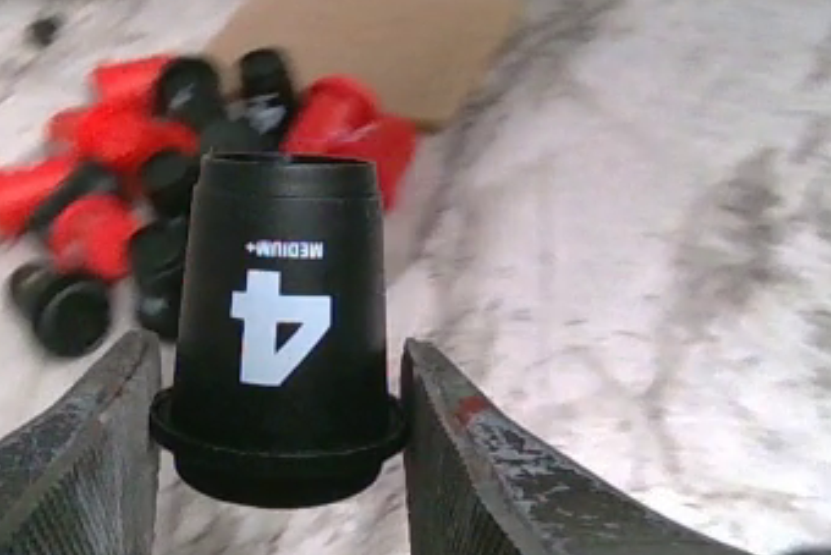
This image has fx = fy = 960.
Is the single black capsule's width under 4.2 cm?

Yes

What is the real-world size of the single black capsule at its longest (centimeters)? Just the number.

4.4

